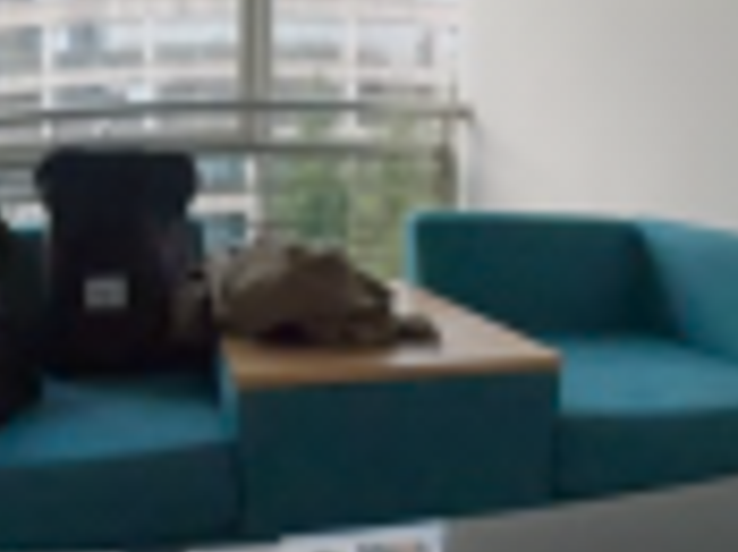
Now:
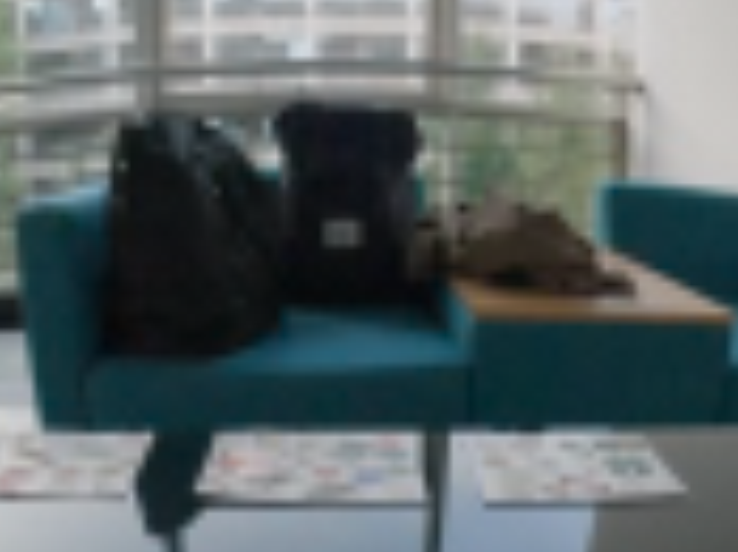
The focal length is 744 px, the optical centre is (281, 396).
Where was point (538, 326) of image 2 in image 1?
[314, 392]
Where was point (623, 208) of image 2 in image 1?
[432, 241]
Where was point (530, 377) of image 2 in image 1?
[309, 452]
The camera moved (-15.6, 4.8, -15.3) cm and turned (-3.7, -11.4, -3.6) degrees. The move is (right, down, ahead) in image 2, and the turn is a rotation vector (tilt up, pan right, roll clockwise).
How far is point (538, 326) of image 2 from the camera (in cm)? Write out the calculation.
Match in image 1: (314, 392)
Lens distortion: too large to triangulate
Estimated depth ≈ 106.7 cm
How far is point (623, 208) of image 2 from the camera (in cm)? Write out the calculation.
Match in image 1: (432, 241)
Lens distortion: too large to triangulate
Estimated depth ≈ 164.0 cm
